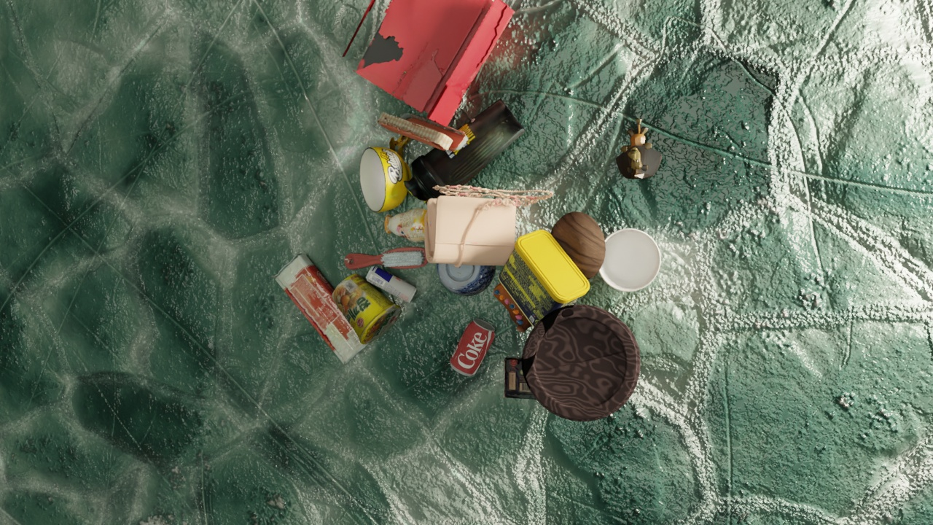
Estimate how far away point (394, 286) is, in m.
1.233
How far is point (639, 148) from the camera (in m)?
1.073
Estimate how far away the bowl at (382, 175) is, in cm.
121.2
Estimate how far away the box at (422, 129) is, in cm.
115.0
